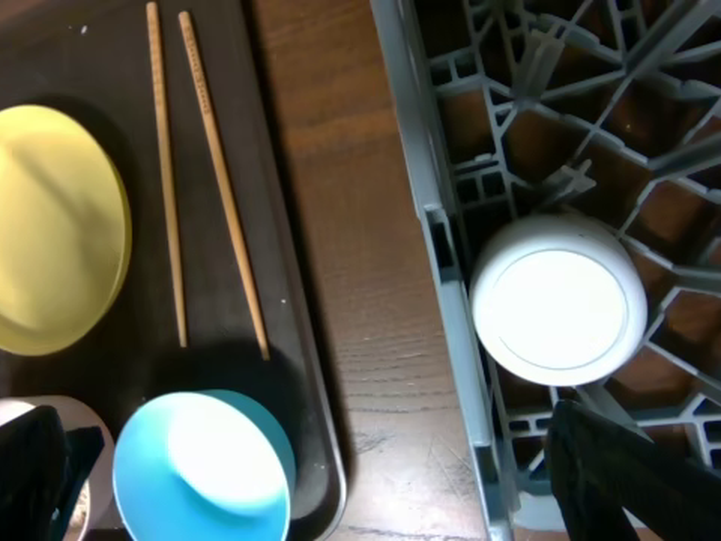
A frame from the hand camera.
Compared with the fingertips, the light blue bowl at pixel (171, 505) sits off to the side by 0.09 m left.
The pale yellow plate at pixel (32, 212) lies ahead of the gripper tips, along the gripper axis, by 0.29 m.
Projected onto the approach axis, the distance from the fingertips to the light blue bowl comes to 0.16 m.
The side offset from the fingertips to the pale yellow plate works out to 0.21 m left.
